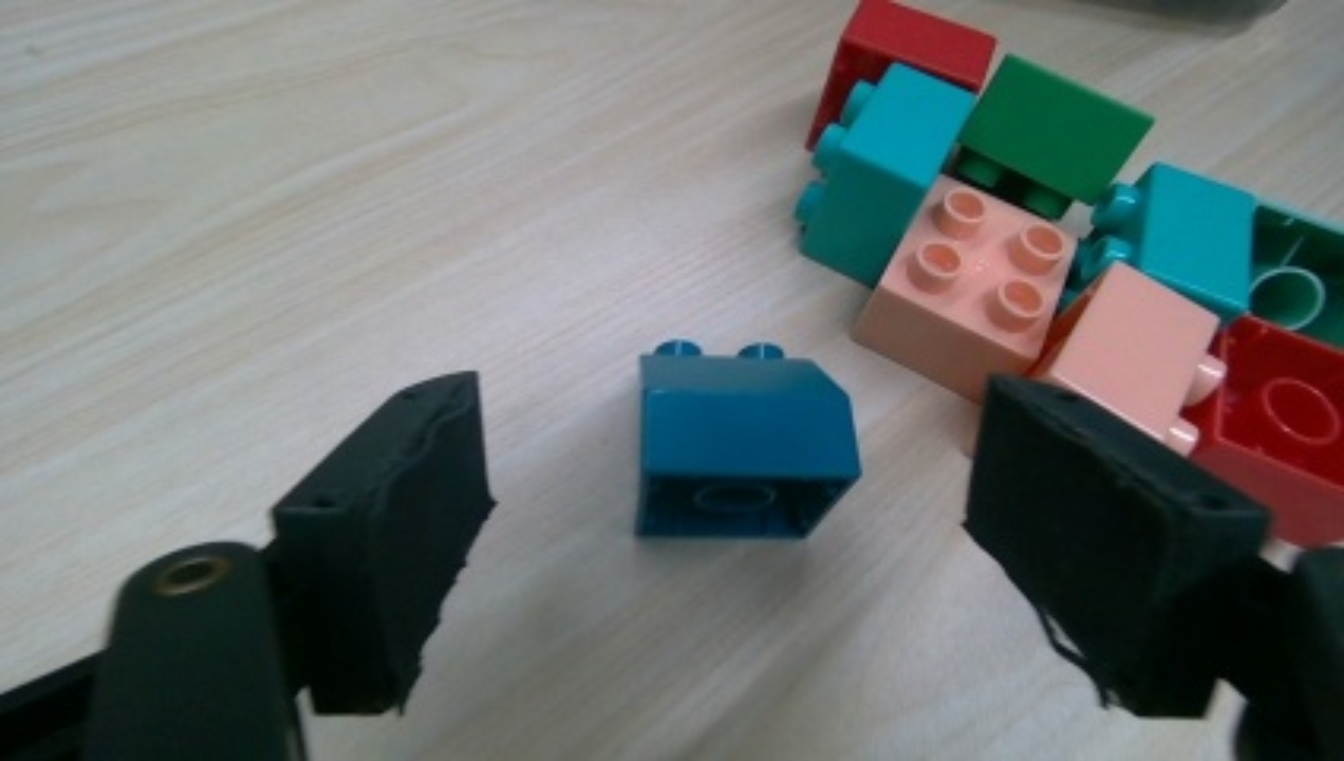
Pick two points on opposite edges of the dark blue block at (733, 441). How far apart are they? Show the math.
Physical size ≈ 2.8 cm
Edge pixels: (642, 438), (857, 446)
Size in the image = sqrt((857 - 642)^2 + (446 - 438)^2) = 215 px
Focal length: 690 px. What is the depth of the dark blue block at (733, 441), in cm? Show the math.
Distance = focal length * physical size / size in the image = 690 * 2.8 / 215 = 9.0 cm
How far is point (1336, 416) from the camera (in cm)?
12.1
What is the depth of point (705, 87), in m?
0.18
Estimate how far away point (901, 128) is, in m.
0.13
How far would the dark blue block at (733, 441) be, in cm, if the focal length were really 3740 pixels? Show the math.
Distance = focal length * physical size / size in the image = 3740 * 2.8 / 215 = 48.7 cm
